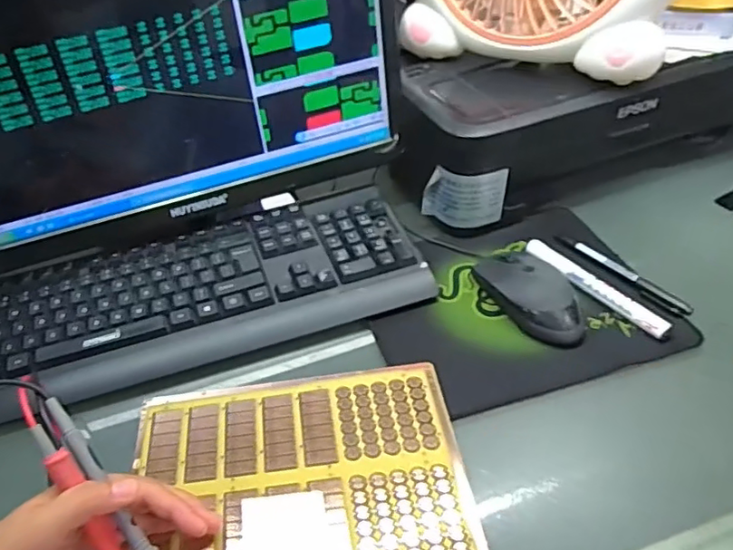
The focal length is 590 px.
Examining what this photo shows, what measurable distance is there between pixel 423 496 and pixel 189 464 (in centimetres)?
17.3

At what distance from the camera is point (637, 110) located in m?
0.604

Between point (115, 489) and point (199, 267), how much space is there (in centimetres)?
25.6

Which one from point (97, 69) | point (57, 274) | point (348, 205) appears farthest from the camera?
point (348, 205)

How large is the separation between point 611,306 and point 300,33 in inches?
14.22

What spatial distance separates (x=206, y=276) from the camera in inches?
20.95

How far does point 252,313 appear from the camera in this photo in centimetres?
51.5

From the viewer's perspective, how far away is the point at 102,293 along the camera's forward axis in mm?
516

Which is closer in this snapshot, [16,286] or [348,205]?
[16,286]

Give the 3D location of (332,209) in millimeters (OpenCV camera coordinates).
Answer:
(-37, -66, 600)

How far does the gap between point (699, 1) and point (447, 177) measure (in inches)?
12.33

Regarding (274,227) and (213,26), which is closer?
(213,26)

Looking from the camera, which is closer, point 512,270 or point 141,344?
point 141,344

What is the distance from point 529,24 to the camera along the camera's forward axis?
0.583 meters

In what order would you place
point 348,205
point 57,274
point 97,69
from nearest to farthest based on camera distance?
point 97,69, point 57,274, point 348,205

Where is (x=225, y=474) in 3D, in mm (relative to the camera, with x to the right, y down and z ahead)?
(-104, 147, 418)

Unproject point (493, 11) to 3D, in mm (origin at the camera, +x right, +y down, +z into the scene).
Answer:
(118, -251, 587)

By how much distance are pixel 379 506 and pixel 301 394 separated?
0.370ft

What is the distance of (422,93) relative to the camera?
0.609 meters

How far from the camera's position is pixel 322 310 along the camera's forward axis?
0.529 m

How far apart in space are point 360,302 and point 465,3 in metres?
0.310

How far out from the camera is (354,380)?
48.0cm

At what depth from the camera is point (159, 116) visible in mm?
1000
